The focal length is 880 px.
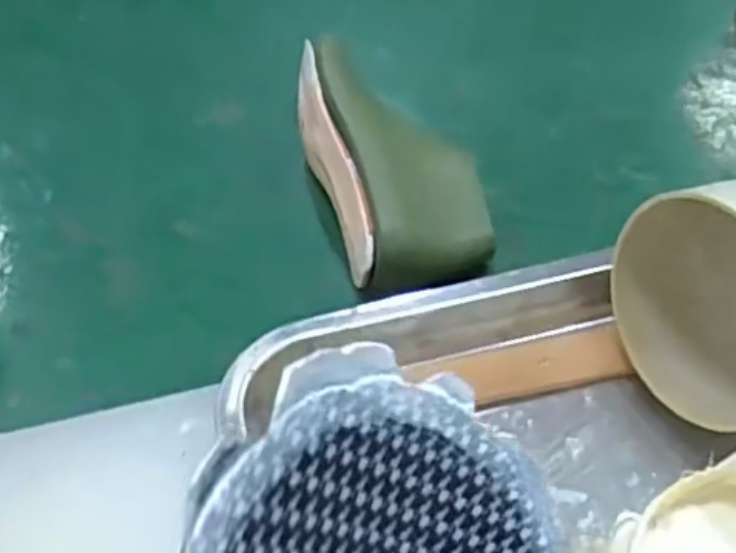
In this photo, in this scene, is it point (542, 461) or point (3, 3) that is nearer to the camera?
point (542, 461)

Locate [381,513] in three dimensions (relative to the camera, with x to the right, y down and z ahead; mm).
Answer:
(2, 40, 150)

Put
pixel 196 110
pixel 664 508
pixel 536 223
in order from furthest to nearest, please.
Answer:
pixel 196 110
pixel 536 223
pixel 664 508

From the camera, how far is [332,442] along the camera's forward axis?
0.136 metres

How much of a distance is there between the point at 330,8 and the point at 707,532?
43.6 cm

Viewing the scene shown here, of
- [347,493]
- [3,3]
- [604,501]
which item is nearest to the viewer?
[347,493]

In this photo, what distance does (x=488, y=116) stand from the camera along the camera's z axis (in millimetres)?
550

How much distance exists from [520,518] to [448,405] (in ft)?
0.106

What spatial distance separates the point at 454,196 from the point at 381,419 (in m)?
0.332

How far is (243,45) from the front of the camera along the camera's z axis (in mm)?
587

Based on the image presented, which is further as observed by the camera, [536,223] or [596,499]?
[536,223]

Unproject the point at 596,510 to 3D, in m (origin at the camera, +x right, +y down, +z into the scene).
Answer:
(0.088, 0.090, 0.339)

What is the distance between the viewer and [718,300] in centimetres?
36.4

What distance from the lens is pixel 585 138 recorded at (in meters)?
0.532

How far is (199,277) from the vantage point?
51.0 centimetres

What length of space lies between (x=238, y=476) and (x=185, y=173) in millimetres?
438

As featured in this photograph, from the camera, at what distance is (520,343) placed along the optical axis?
0.379 meters

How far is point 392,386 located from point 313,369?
0.021 m

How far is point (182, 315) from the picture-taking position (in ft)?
1.648

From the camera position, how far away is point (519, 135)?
0.541 meters

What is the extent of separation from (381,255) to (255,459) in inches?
12.90

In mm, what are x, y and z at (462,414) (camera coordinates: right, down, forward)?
(17, 25, 159)

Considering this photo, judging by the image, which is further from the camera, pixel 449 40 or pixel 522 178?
pixel 449 40
